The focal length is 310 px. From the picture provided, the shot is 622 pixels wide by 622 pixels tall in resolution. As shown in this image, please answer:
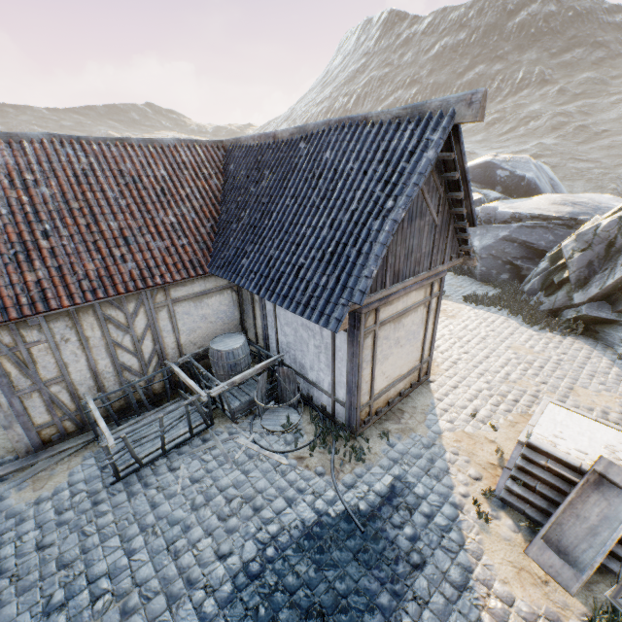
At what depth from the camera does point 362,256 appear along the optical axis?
189 inches

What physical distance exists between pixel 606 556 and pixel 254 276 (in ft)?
23.1

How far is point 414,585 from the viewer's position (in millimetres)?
4230

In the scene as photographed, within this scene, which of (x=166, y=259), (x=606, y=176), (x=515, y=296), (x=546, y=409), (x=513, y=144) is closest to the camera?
(x=546, y=409)

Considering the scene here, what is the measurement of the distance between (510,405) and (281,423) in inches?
212

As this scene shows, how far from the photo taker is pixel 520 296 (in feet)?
41.2

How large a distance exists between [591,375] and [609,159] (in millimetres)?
46154

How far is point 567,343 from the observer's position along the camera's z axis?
9719 mm

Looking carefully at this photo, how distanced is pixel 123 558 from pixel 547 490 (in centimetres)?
666

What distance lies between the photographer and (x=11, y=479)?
5.88 meters

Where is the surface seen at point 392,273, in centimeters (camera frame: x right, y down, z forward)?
(151, -69, 577)

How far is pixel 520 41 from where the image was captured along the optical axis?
230 ft

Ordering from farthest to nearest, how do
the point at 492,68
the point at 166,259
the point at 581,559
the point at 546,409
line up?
the point at 492,68
the point at 166,259
the point at 546,409
the point at 581,559

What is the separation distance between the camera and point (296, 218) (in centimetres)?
618

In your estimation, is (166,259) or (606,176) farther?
(606,176)

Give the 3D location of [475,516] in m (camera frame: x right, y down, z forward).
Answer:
(2.67, 3.33, 5.04)

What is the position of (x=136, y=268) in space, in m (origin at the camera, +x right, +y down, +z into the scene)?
(-3.80, -0.92, 6.78)

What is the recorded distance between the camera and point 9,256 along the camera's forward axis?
577cm

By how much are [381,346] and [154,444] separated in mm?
5068

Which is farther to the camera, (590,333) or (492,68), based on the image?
(492,68)

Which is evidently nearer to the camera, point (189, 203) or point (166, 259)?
point (166, 259)

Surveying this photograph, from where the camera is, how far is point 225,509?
17.2 ft

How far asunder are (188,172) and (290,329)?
5388 mm
